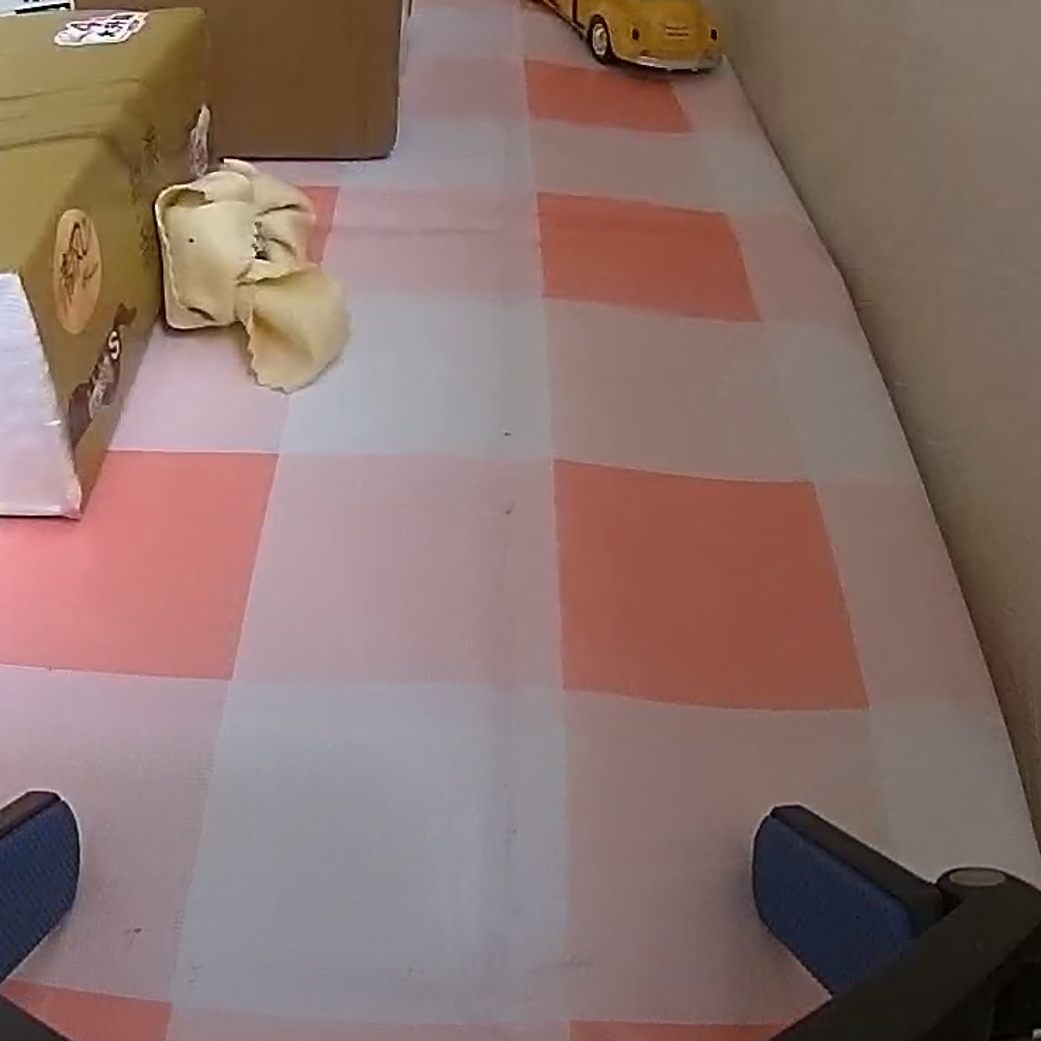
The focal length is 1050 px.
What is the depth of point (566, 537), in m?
0.195
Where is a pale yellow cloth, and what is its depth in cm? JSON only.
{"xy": [231, 234], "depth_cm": 21.9}
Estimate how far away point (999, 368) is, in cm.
19.4
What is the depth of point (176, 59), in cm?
22.2
